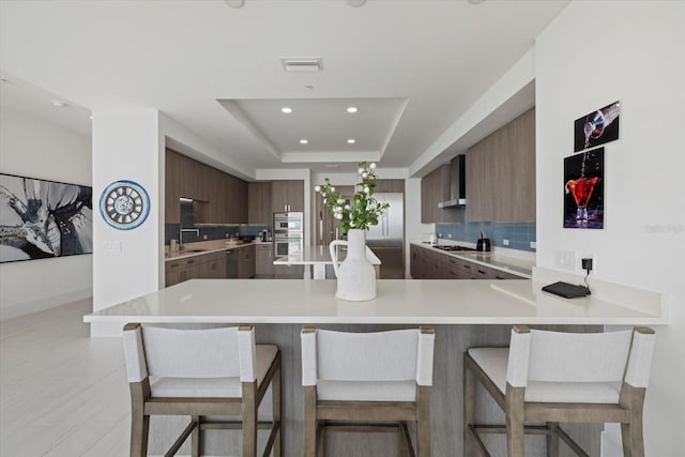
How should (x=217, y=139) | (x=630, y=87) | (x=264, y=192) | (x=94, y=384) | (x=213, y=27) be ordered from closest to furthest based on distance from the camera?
(x=630, y=87)
(x=213, y=27)
(x=94, y=384)
(x=217, y=139)
(x=264, y=192)

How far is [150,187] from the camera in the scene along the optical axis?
12.1 feet

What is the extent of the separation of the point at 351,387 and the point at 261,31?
2.21 m

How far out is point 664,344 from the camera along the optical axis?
137 centimetres

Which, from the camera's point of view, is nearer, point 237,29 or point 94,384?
point 237,29

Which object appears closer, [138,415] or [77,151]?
[138,415]

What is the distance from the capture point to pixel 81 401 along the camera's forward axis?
241 cm

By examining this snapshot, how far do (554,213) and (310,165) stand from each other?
18.1 ft

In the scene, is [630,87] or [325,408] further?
[630,87]

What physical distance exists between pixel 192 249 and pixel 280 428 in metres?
5.02

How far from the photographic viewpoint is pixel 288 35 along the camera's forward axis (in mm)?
2250

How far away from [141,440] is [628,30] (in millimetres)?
2695

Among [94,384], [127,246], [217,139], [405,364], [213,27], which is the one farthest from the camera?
[217,139]

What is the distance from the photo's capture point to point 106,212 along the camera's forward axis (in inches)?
144

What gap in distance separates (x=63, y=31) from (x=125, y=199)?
1.88 m

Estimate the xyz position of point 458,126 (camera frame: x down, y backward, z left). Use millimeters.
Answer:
(-1238, -4020, -1414)

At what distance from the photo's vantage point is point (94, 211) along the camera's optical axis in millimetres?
3654

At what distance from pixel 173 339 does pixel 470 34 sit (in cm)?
249

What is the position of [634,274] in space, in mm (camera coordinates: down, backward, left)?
(210, -1503, -1328)

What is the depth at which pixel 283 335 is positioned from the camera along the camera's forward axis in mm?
1732

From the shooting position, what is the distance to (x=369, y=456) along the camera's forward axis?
1707mm

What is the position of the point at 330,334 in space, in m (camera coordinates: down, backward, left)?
(0.37, -1.17, 0.04)

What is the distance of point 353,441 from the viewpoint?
67.9 inches
